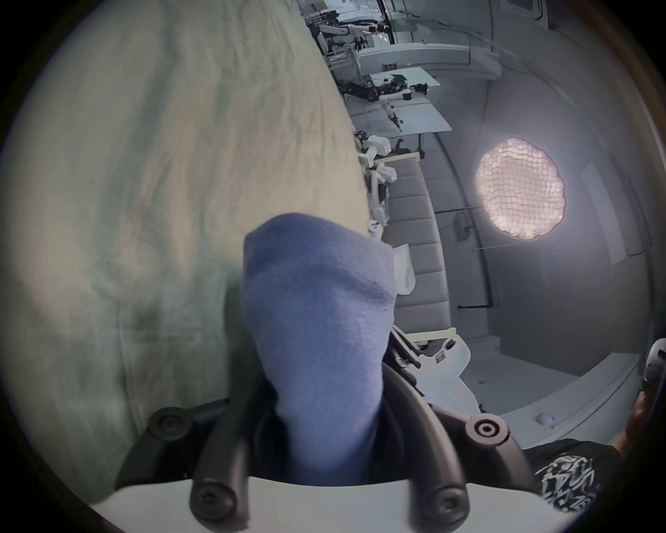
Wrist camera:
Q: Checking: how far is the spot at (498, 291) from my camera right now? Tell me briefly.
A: The spot at (498, 291) is at a depth of 4.41 metres.
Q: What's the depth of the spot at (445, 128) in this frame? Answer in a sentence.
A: The distance from the camera to the spot at (445, 128) comes out to 2.09 metres.
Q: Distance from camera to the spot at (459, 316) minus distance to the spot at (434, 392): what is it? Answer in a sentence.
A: The spot at (459, 316) is farther from the camera than the spot at (434, 392) by 4.64 metres.
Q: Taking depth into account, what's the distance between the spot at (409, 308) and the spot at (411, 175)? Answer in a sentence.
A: The direct distance between the spot at (409, 308) and the spot at (411, 175) works out to 0.83 metres.
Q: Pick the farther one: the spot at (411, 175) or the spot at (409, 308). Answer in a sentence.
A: In this photo, of the spot at (411, 175) and the spot at (409, 308), the more distant one is the spot at (411, 175).
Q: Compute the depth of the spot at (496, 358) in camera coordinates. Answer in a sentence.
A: The distance from the camera to the spot at (496, 358) comes out to 3.90 metres.
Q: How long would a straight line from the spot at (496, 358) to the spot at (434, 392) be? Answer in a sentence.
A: As the crow flies, the spot at (496, 358) to the spot at (434, 392) is 6.34 metres.
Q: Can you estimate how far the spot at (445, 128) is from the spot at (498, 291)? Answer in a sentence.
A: Taking depth into account, the spot at (498, 291) and the spot at (445, 128) are 4.81 metres apart.
